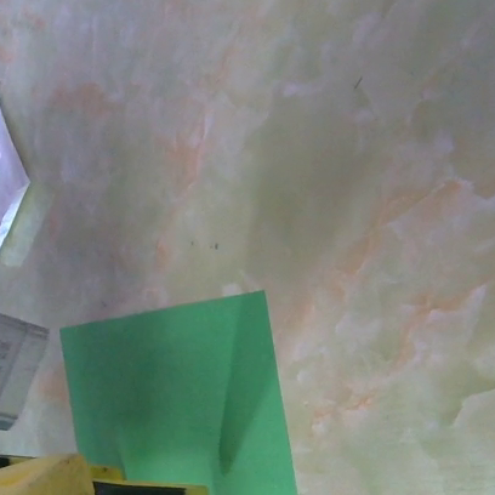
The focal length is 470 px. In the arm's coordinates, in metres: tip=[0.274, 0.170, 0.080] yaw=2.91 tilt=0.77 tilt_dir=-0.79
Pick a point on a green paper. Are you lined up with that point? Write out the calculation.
Green paper: pixel (175, 393)
Where the gripper would land, going straight down: (464, 390)
Gap right in the picture ≈ -0.150 m
Gap up in the picture ≈ -0.025 m
Picture right, in the arm's axes = (cos(yaw), sin(yaw)) = (cos(2.91), sin(2.91)) = (-0.973, 0.230)
Picture up, in the arm's axes = (-sin(yaw), cos(yaw)) = (-0.230, -0.973)
Move = gap right × picture right + gap up × picture up = -0.150 × (-0.973, 0.230) + (-0.025) × (-0.230, -0.973) = (0.152, -0.010) m
Goal = tip + move = (0.274, 0.170) + (0.152, -0.010) = (0.426, 0.160) m
Length of the move = √(0.152² + (-0.010)²) = 0.152 m
Lined up (within 0.02 m)? 0.152 ≥ 0.02, so no
